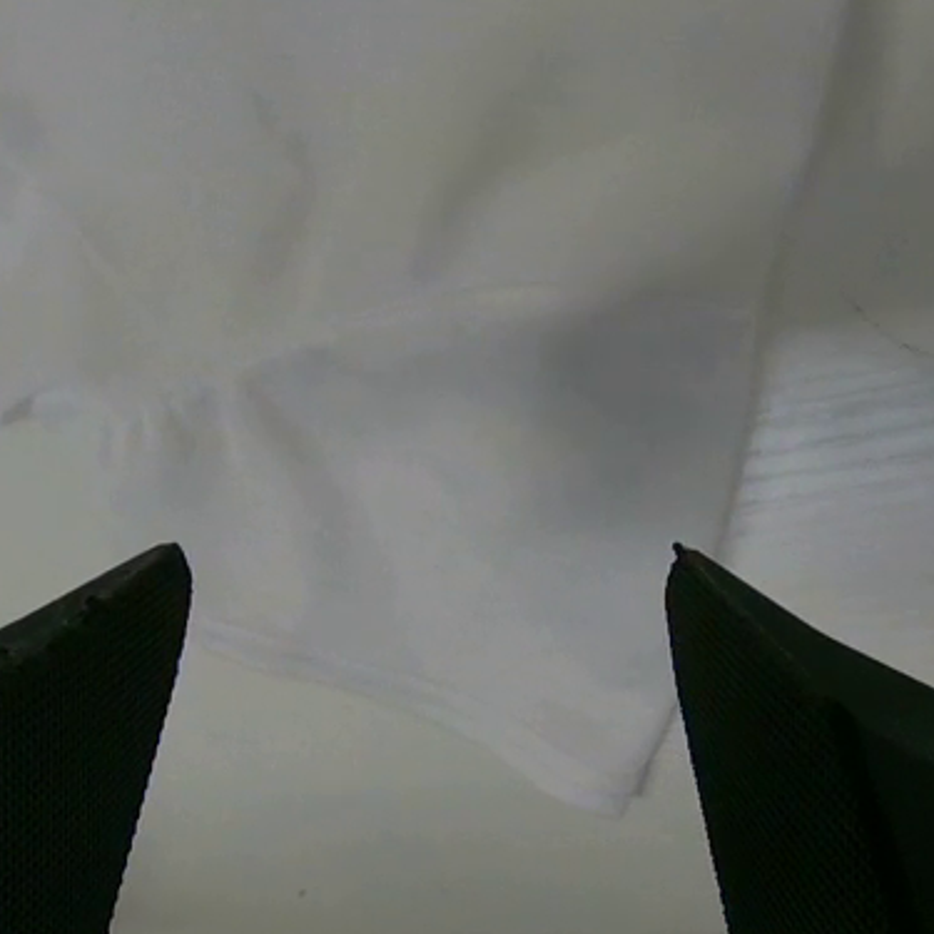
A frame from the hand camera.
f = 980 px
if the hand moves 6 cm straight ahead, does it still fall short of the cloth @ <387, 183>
yep
